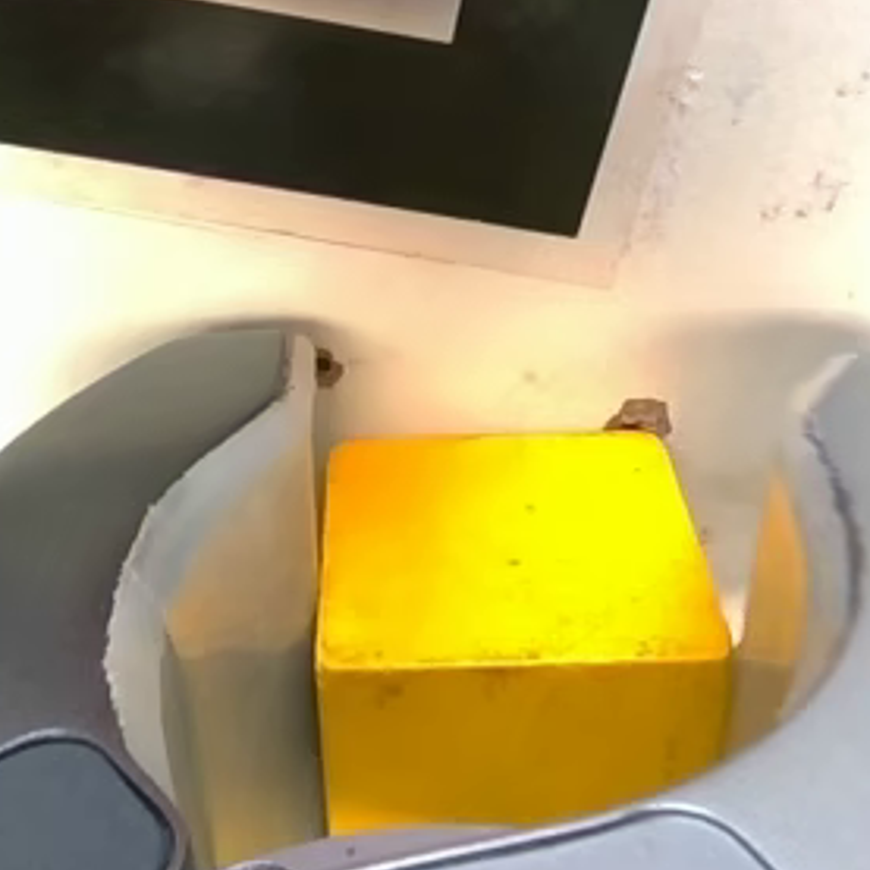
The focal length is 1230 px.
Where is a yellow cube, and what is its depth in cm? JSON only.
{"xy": [526, 639], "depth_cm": 10.9}
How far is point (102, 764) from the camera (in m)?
0.072
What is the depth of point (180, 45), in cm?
11.6
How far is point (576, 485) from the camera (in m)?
0.125
